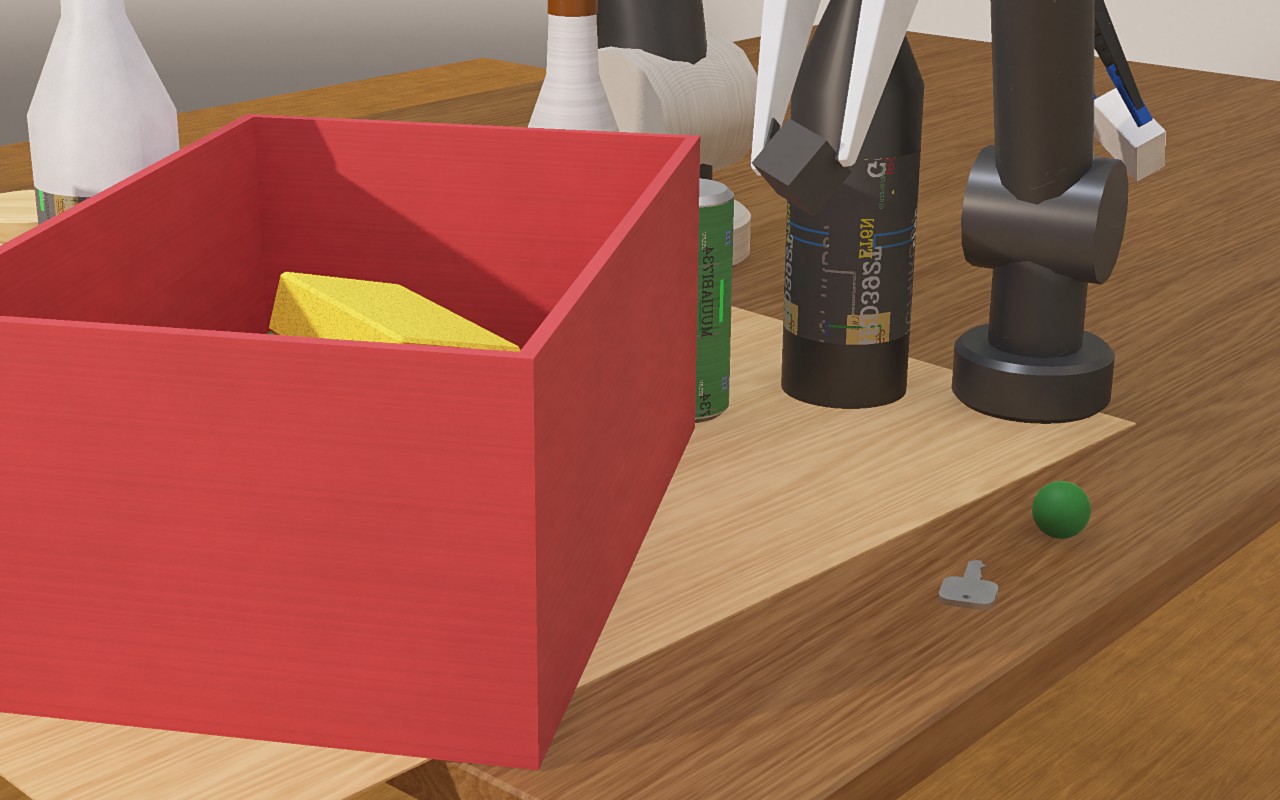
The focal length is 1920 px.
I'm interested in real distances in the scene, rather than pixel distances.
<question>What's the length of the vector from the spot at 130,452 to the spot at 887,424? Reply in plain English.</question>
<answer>I get 0.503 meters.</answer>
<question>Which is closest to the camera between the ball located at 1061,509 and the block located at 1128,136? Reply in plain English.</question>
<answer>the ball</answer>
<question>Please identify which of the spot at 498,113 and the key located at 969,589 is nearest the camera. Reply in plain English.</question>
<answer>The key located at 969,589, it seems.</answer>
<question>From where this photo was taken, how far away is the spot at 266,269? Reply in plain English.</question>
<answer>Roughly 1.109 meters from the viewpoint.</answer>
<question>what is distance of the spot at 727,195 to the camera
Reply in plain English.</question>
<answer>Approximately 1.072 meters.</answer>
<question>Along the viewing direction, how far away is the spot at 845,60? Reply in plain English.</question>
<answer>It's 1.070 meters away.</answer>
